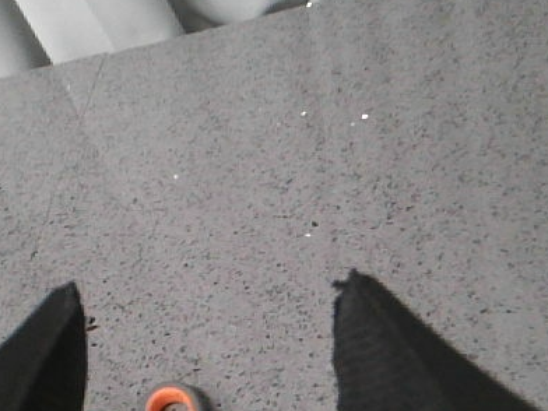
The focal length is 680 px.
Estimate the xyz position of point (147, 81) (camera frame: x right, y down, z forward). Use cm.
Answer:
(-10.0, -9.8, 53.0)

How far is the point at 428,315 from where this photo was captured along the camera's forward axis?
1.052 ft

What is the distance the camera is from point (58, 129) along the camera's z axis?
51.6cm

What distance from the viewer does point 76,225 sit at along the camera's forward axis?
429 mm

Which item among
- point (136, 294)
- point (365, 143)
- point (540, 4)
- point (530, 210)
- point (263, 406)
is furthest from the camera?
point (540, 4)

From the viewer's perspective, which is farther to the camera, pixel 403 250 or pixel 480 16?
pixel 480 16

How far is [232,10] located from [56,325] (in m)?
0.531

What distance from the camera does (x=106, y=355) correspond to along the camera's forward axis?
1.151ft

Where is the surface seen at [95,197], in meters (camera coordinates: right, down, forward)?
(-0.117, -0.005, 0.444)

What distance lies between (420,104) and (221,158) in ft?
0.418

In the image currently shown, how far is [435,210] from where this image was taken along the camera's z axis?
36.2 cm

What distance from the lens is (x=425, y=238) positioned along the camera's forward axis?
35.1cm

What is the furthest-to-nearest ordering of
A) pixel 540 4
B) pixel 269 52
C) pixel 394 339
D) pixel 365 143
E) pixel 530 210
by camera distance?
pixel 269 52 → pixel 540 4 → pixel 365 143 → pixel 530 210 → pixel 394 339

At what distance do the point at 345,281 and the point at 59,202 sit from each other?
0.212m

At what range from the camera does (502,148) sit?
380 millimetres

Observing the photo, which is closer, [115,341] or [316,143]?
[115,341]

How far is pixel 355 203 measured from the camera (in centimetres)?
38.0

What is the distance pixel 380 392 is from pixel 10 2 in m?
0.589

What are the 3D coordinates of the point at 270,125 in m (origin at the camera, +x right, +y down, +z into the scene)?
(-0.002, -0.053, 0.450)

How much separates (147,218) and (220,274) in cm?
7.4

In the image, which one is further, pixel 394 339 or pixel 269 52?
pixel 269 52

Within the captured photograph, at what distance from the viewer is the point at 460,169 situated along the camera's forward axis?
14.86 inches

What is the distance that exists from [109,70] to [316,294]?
1.012 ft
